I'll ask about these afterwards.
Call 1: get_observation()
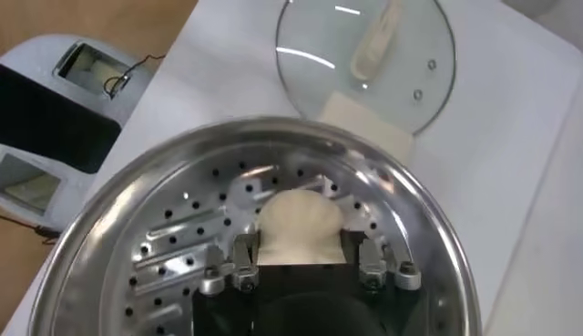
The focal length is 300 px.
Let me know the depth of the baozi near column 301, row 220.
24.0 cm.
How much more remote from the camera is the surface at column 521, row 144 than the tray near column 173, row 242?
21.9 cm.
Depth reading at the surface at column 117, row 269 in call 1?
25.1 cm.
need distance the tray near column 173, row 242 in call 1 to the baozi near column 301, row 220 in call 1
11.8 cm.
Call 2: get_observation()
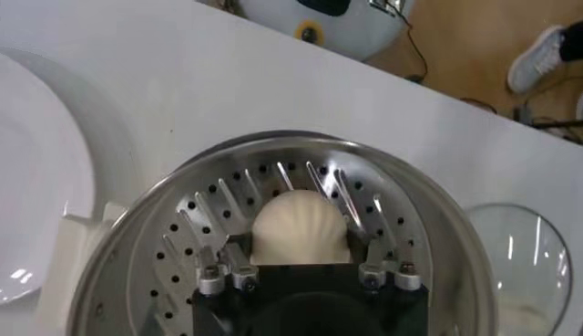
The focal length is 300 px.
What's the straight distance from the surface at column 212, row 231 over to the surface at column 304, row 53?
25.6 cm.
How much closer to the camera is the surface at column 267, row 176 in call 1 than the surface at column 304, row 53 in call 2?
11.5 cm.
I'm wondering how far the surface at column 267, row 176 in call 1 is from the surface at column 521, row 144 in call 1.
45.2 cm.
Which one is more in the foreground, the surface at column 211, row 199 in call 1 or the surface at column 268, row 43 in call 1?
The surface at column 211, row 199 in call 1.
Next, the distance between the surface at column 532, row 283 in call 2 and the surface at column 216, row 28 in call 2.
61.4 cm.
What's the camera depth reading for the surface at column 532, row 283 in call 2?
48.5 cm.
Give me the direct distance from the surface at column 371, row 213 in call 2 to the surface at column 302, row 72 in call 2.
21.5 cm.
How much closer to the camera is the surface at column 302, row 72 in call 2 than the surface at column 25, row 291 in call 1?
66.4 cm.
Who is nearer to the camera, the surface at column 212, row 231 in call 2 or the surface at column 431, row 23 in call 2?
The surface at column 212, row 231 in call 2.
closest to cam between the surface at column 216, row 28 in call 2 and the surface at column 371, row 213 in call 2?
The surface at column 371, row 213 in call 2.
